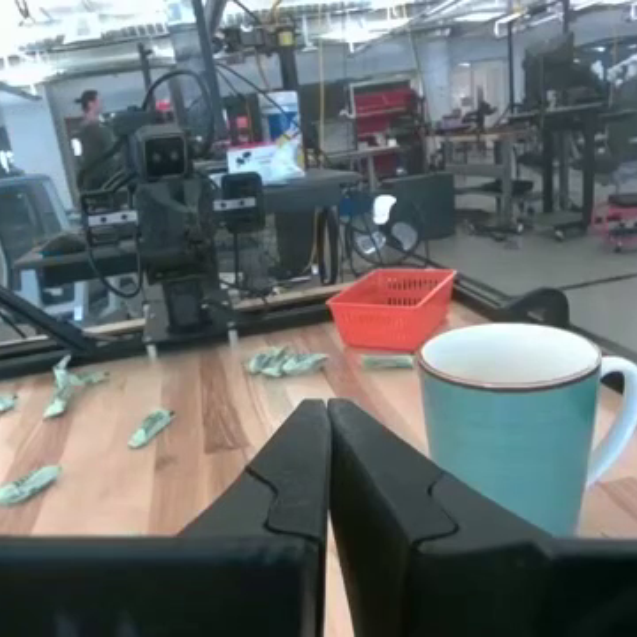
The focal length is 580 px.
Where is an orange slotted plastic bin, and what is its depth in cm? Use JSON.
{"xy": [388, 310], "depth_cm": 62.4}
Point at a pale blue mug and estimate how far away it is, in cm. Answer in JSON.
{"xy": [510, 372], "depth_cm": 29.3}
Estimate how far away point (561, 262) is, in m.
3.530
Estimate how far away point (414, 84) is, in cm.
395.4
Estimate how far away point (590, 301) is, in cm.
309.9
